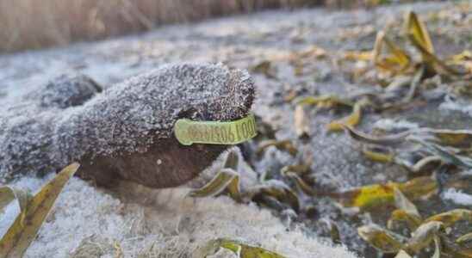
**Question:** What's the front-to-back distance from the yellow ear tag seen at (215, 132) to pixel (416, 27), relative to the camera? Reply in plain English.
**Answer:** Pixel (416, 27) is farther by 17.1 centimetres.

**Question:** Checking: how far is the yellow-green leaf seen at (387, 193) from my camera right now? Reply in plain English.
**Answer:** 34.5 centimetres.

**Question:** Of pixel (46, 158) and pixel (231, 126), which is a longer way from the camera? Reply in plain English.
**Answer:** Pixel (46, 158) is further.

**Question:** For this image, determine the depth of the snow-dusted leaf seen at (381, 238). Reply in plain English.
**Answer:** Around 31.0 centimetres.

**Question:** Estimate, in the real 3D scene, the distance from the snow-dusted leaf seen at (381, 238) to the yellow-green leaf seen at (387, 193). Reply in plain English.
**Answer:** The distance is about 4.0 centimetres.

**Question:** how far pixel (416, 27) from the yellow ear tag seen at (215, 132)
Reply in plain English.
**Answer:** Best guess: 22.3 centimetres.

